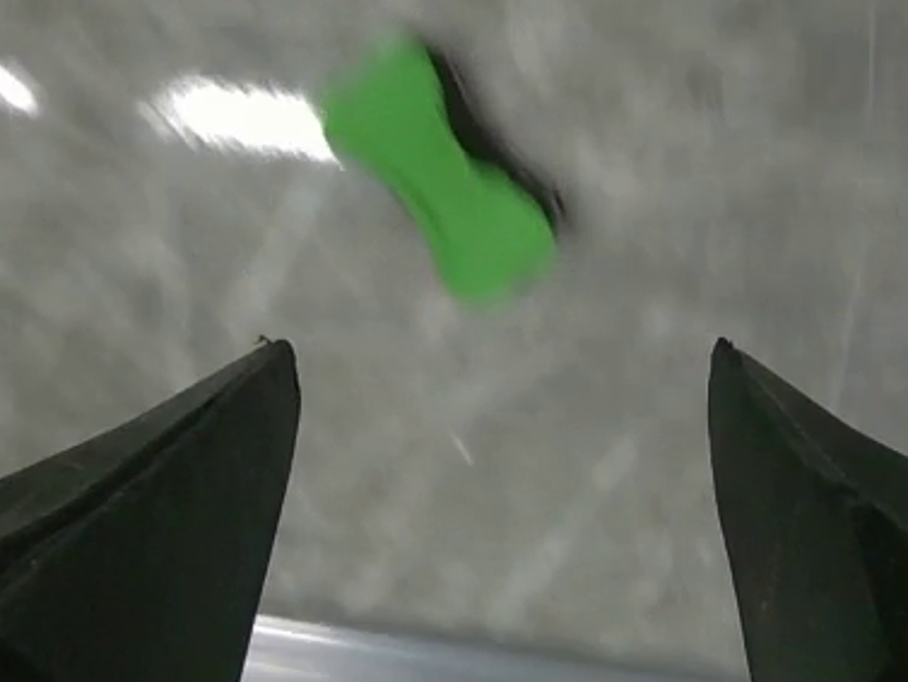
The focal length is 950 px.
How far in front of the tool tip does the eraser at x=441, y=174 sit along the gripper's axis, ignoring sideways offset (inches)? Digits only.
3.9
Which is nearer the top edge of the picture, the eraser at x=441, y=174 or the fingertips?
the eraser at x=441, y=174
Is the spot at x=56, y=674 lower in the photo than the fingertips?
yes
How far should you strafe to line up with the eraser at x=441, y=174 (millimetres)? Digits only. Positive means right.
-20
